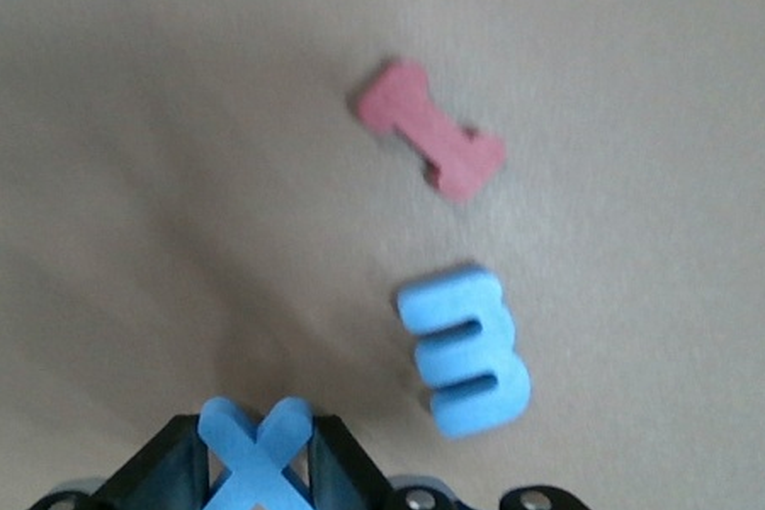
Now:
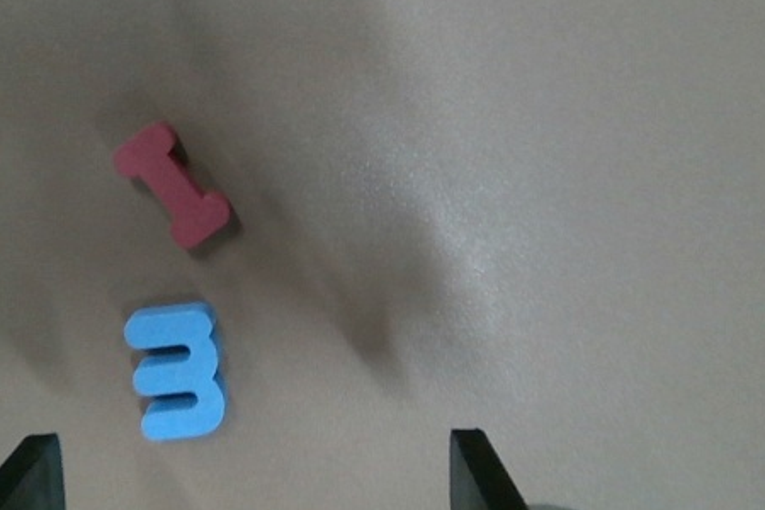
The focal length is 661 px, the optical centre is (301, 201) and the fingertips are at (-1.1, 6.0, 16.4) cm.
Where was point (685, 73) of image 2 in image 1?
out of view
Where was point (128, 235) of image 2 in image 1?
[381, 203]
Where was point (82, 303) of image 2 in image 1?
[331, 298]
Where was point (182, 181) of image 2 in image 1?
[446, 122]
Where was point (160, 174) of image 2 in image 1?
[420, 118]
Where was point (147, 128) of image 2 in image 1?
[394, 67]
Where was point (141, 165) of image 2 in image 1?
[397, 111]
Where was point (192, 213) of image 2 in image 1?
[464, 158]
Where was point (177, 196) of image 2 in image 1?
[443, 142]
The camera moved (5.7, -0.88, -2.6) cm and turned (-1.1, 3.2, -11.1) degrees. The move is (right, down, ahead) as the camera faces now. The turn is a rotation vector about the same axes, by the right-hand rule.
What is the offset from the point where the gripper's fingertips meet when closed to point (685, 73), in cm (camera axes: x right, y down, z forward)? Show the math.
In image 1: out of view, so can't triangulate
Depth by eye ≈ 17.4 cm
Right of the camera ≈ 10.3 cm
Down from the camera ≈ -3.4 cm
From the fingertips = (right, down, depth) − fingertips = (10.3, -3.4, 17.4) − (-1.1, 6.0, 16.4) = (11.4, -9.4, 1.0) cm
If I closed now, would that point be between the fingertips? no
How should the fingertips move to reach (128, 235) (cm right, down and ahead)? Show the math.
In image 1: (381, 203)
Lens distortion: small
Without the rotation = (381, 203) rotated by (1.1, -3.2, 11.1) degrees = (343, 202)
Disparity in x = 343 − 128 = 215 px
Pixels from centre = 343 − 301 = 42 px
Depth = (focal length × move right − pixels from centre × move ahead) / disparity = (661 × 5.7 − 42 × (-2.6)) / 215 = (3767.7 − (-109.2)) / 215 = 3876.9 / 215 = 18.0 cm
Right of the camera = (x − centre x) × depth / focal length = (128 − 301) × 18.0 / 661 = -4.7 cm
Down from the camera = (y − centre y) × depth / focal length = (235 − 201) × 18.0 / 661 = 0.9 cm
From the fingertips = (right, down, depth) − fingertips = (-4.7, 0.9, 18.0) − (-1.1, 6.0, 16.4) = (-3.6, -5.1, 1.6) cm
If I closed now, would that point be between the fingertips? no
